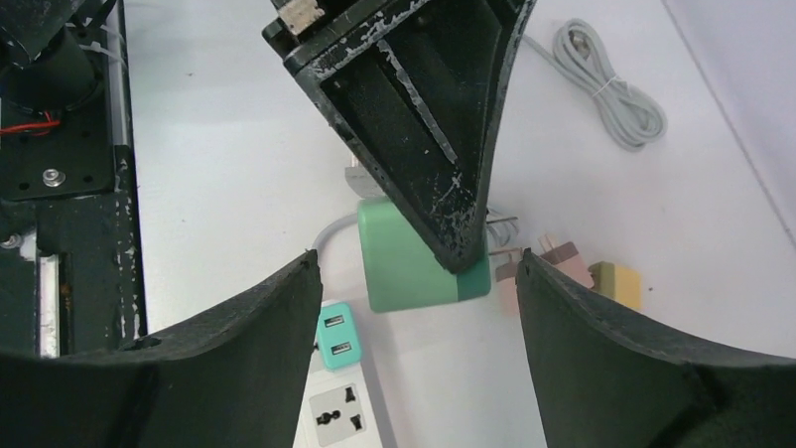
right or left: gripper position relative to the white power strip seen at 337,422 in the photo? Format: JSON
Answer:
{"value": "right"}
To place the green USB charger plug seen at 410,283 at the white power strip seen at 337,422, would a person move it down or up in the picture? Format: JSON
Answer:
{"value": "down"}
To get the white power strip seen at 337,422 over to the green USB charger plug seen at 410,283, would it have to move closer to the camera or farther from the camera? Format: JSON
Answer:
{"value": "closer"}
